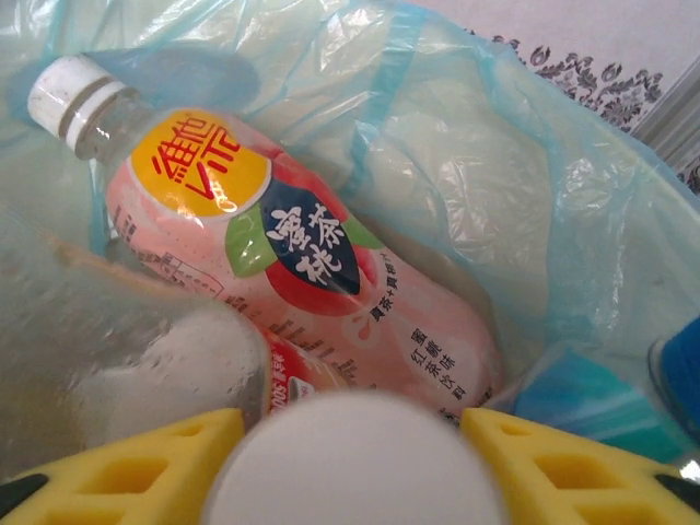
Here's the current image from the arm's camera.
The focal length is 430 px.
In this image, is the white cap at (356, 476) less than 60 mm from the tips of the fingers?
Yes.
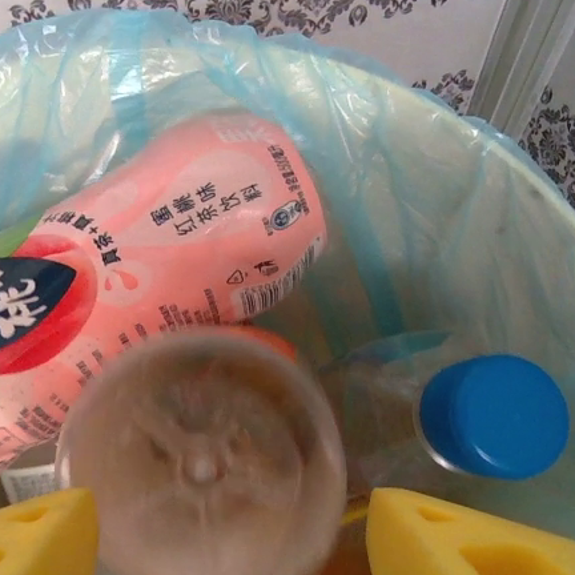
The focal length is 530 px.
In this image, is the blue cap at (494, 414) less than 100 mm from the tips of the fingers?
Yes.
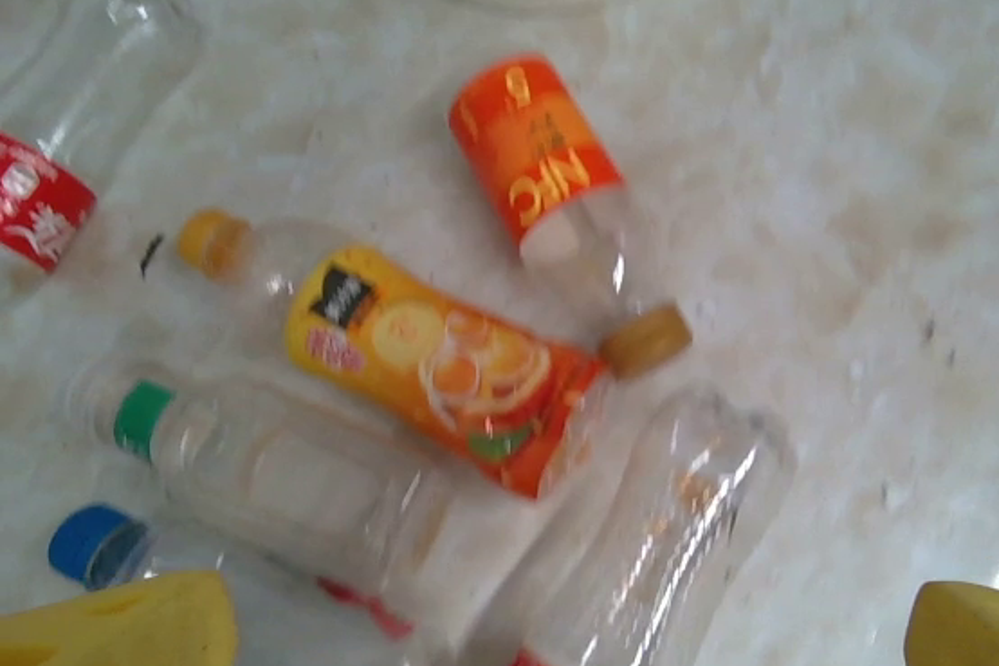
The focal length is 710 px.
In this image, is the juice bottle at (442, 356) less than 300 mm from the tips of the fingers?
Yes.
